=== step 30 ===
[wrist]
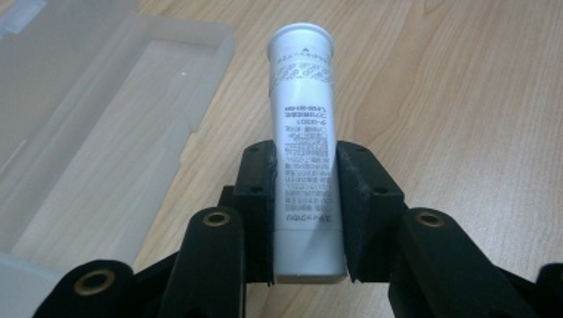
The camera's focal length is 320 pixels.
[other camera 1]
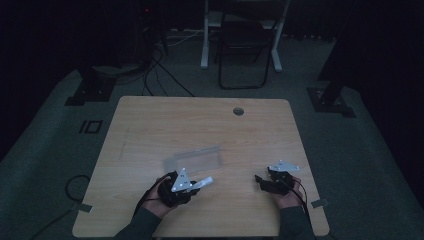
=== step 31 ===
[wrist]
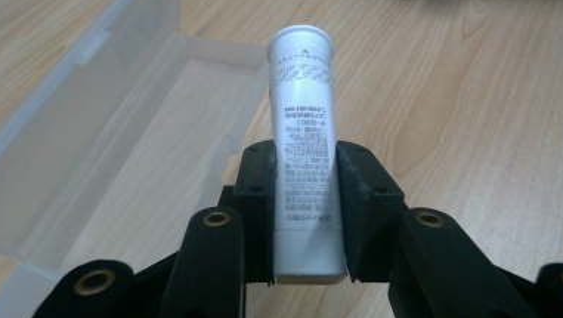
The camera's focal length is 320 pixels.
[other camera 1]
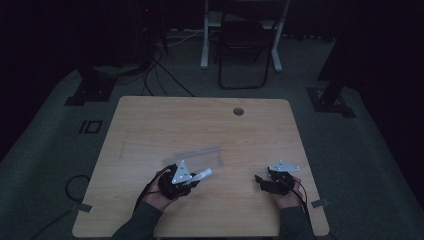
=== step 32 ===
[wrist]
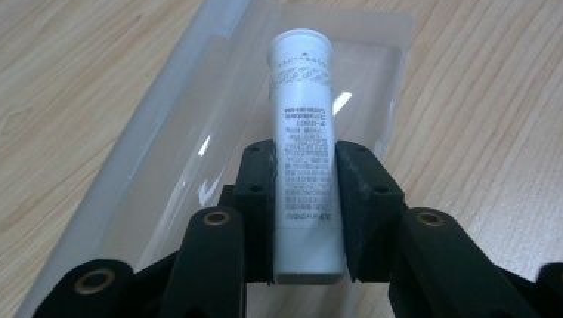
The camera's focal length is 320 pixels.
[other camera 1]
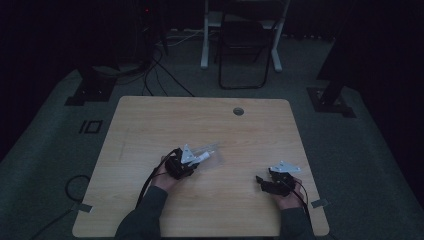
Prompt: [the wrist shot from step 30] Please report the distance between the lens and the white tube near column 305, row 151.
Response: Roughly 0.096 metres.

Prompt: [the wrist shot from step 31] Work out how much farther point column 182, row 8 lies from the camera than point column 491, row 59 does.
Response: I'd say 0.061 metres.

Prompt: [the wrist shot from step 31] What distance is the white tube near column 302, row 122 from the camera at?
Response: It's 0.099 metres away.

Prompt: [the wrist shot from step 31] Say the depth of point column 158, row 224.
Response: 0.180 metres.

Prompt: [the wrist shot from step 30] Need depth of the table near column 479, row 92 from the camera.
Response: Around 0.197 metres.

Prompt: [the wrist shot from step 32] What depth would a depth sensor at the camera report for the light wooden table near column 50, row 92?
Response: It's about 0.192 metres away.

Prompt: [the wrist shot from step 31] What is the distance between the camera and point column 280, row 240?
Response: It's 0.087 metres away.

